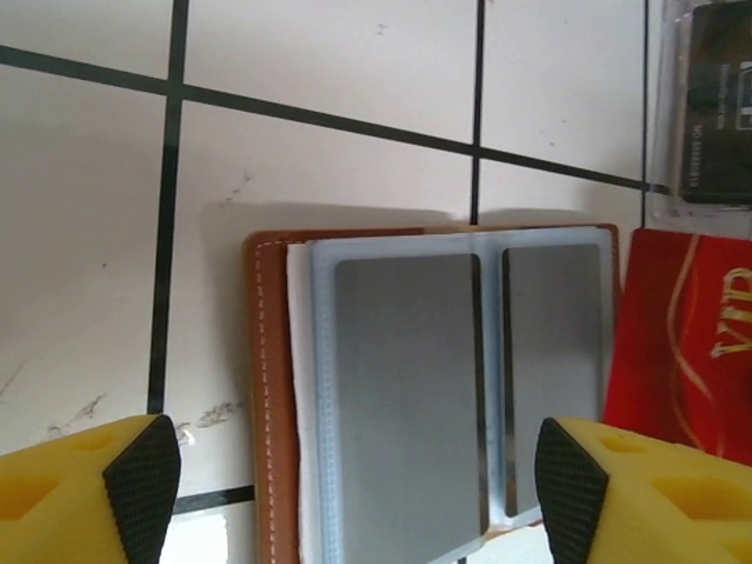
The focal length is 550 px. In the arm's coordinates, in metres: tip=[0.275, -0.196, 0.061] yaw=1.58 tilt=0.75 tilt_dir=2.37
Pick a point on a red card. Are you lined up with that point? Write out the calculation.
Red card: pixel (697, 323)
Spot straight below the gripper: (258, 394)
Gap right in the picture ≈ 0.141 m
Gap up in the picture ≈ 0.012 m
Picture right, in the arm's axes = (cos(yaw), sin(yaw)) = (cos(1.58), sin(1.58)) = (-0.009, 1.000)
Picture up, in the arm's axes = (-sin(yaw), cos(yaw)) = (-1.000, -0.009)
Move = gap right * picture right + gap up * picture up = 0.141 * (-0.009, 1.000) + 0.012 * (-1.000, -0.009) = (-0.013, 0.141) m
Target = tip + move = (0.275, -0.196) + (-0.013, 0.141) = (0.262, -0.055) m
Distance to move = sqrt((-0.013)^2 + 0.141^2) = 0.142 m
Lined up (within 0.02 m)? 0.142 >= 0.02, so no
